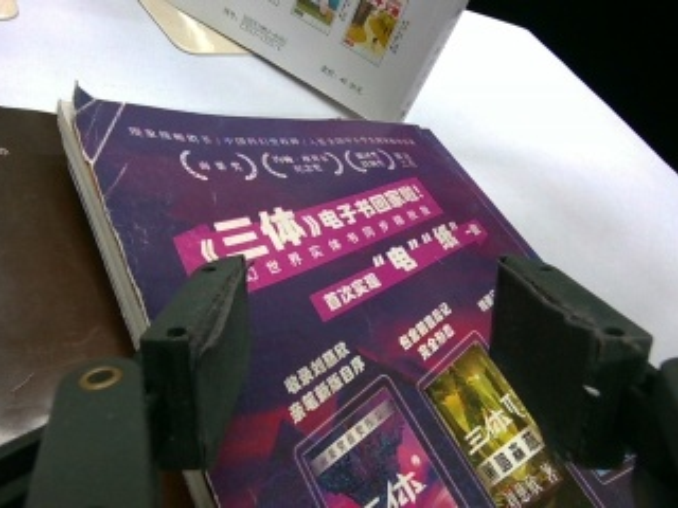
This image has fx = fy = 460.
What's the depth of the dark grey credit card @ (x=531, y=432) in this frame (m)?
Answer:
Can't see any dark grey credit card.
